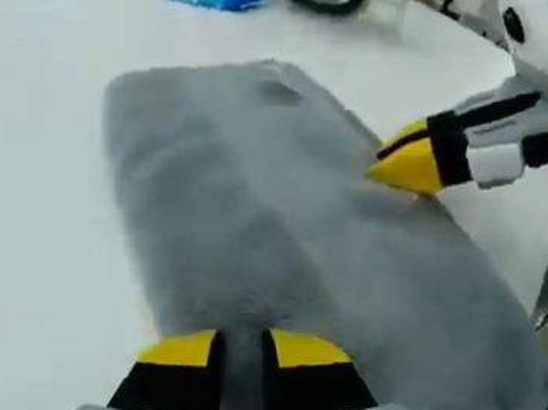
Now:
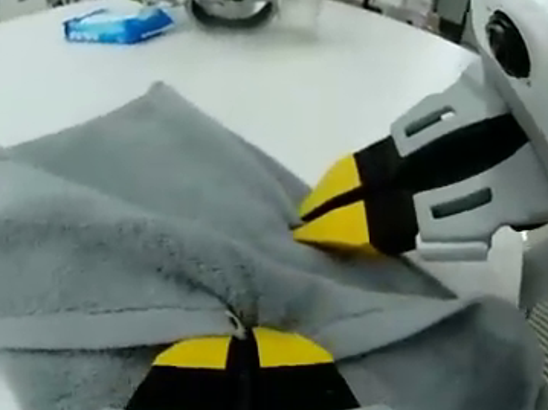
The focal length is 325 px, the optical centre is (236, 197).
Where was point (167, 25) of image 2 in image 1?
out of view
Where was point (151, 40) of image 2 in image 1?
[247, 11]
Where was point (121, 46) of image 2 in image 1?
[218, 12]
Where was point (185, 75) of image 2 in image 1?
[283, 48]
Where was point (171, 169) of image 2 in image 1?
[280, 124]
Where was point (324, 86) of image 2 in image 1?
[403, 81]
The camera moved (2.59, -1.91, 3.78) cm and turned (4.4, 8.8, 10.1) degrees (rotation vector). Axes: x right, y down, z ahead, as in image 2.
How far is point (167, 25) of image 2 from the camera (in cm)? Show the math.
Same point in image 1: out of view, so can't triangulate
Depth ≈ 48.0 cm
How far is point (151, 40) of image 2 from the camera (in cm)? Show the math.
Same point in image 1: (247, 11)
Lens distortion: too large to triangulate
Depth ≈ 44.2 cm
